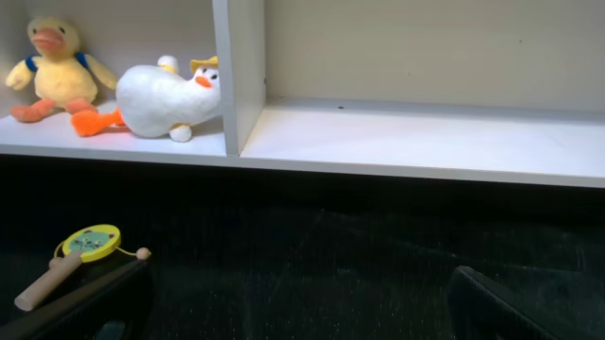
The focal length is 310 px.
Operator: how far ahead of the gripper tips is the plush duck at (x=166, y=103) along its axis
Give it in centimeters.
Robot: About 23.2 cm.
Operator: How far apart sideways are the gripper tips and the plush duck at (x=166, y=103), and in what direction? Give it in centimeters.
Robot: 14.0 cm left.
